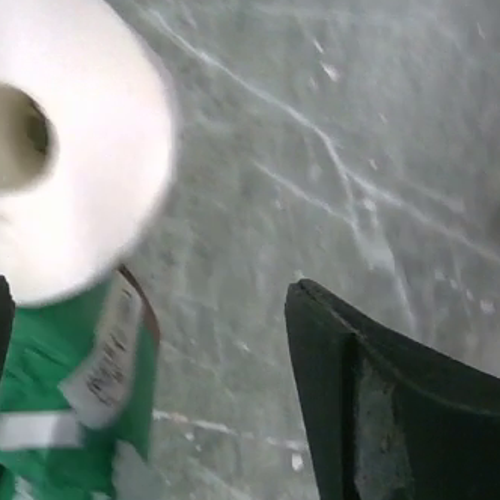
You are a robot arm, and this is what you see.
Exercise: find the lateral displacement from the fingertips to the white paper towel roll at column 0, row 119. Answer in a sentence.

With respect to the gripper tips, the lateral displacement of the white paper towel roll at column 0, row 119 is 2.2 in left.

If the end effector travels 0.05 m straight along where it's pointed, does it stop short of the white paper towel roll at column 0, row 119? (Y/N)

Y.

